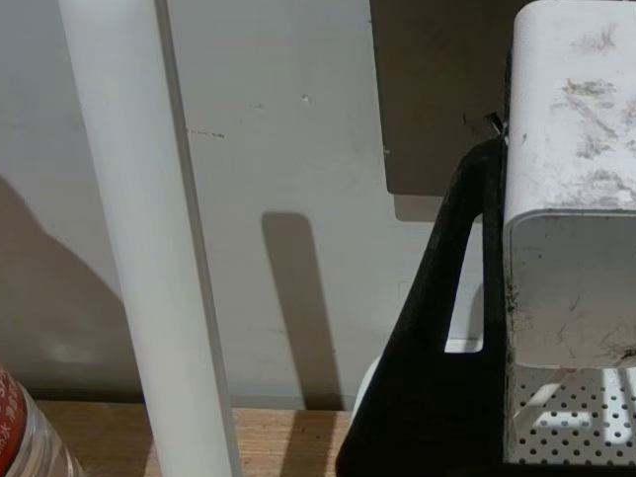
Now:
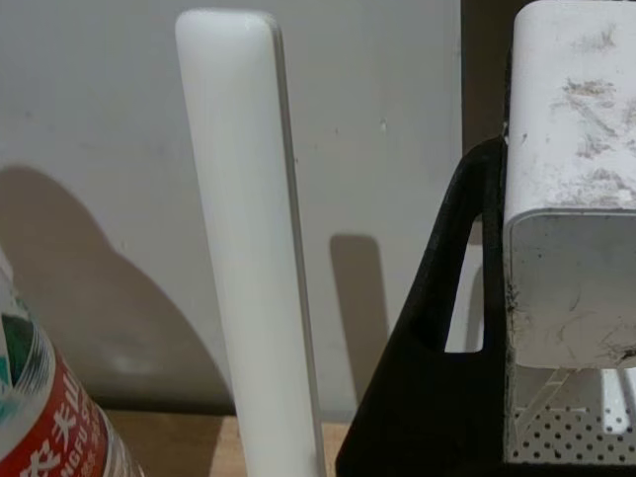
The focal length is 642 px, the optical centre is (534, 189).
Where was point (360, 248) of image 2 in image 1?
[294, 226]
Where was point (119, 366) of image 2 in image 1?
[56, 355]
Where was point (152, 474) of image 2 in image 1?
[87, 461]
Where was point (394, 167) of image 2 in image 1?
[320, 142]
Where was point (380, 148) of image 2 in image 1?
[305, 122]
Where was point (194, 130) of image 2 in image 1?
[80, 80]
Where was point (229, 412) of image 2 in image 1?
hidden
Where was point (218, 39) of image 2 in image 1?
out of view
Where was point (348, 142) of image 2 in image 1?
[272, 117]
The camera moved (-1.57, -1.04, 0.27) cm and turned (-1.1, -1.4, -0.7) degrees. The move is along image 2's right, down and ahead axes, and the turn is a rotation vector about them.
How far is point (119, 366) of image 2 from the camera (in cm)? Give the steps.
In image 1: (56, 355)
Lens distortion: too large to triangulate
Depth by eye ≈ 21.9 cm
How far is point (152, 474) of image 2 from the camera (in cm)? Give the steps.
In image 1: (87, 461)
Lens distortion: too large to triangulate
Depth by eye ≈ 20.8 cm
